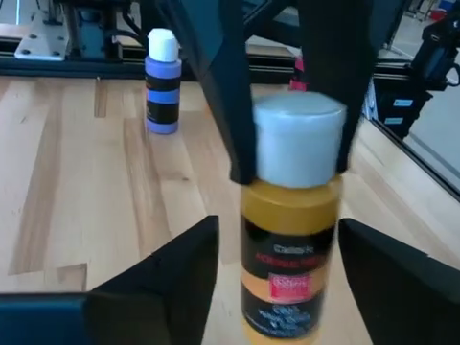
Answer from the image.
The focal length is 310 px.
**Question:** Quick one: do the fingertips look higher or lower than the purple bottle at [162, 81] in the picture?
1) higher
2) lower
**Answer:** 2

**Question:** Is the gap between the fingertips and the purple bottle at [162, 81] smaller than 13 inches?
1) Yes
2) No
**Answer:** 1

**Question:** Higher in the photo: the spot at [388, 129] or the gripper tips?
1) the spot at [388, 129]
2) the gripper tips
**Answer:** 1

